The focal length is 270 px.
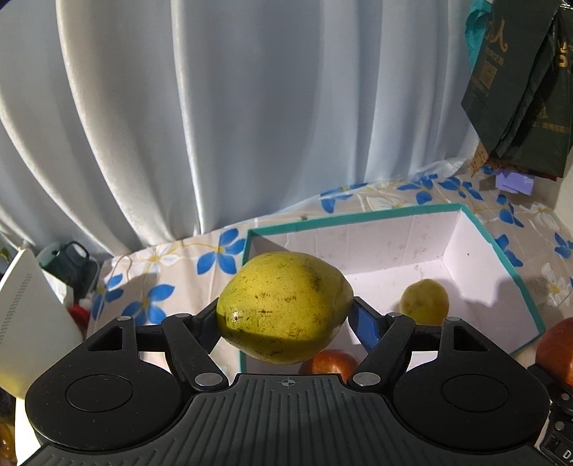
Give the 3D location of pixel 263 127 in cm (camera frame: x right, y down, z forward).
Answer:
(-3.7, -17.3, 40.1)

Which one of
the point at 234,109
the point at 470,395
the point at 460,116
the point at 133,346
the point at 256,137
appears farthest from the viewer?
the point at 460,116

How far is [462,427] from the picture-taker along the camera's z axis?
3.7cm

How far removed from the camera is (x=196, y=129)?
0.344 meters

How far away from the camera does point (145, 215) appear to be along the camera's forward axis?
0.410m

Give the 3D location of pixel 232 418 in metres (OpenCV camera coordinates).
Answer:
(-0.012, 0.039, 0.047)

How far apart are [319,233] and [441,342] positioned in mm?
249

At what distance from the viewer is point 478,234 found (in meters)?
0.275

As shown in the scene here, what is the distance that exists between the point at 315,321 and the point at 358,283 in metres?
0.273

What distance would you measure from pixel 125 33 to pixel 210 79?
145mm

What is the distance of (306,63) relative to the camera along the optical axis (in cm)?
35.5

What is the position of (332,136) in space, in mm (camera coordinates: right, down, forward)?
(83, -182, 461)

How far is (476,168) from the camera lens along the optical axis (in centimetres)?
40.6

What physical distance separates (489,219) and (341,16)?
457 millimetres

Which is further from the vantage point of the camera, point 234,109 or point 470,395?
point 234,109

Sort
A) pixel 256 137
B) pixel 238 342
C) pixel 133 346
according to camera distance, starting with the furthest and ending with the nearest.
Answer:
pixel 256 137 > pixel 238 342 > pixel 133 346

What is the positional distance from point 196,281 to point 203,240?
95mm

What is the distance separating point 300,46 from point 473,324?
47.0 centimetres

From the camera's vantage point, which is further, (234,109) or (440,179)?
(440,179)

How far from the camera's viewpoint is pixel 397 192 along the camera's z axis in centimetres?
50.8

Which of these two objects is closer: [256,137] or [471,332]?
[471,332]

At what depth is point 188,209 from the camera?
44.3cm

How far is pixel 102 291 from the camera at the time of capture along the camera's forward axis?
397mm
